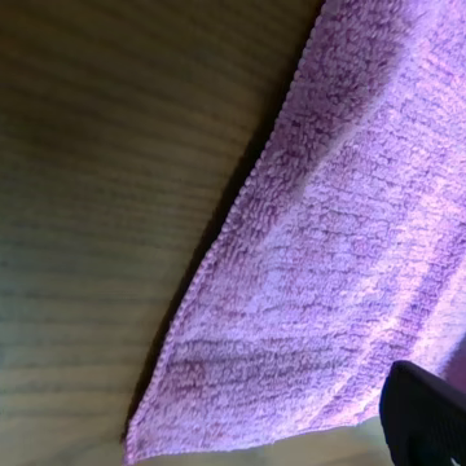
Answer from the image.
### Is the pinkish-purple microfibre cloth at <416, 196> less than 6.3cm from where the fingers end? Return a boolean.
false

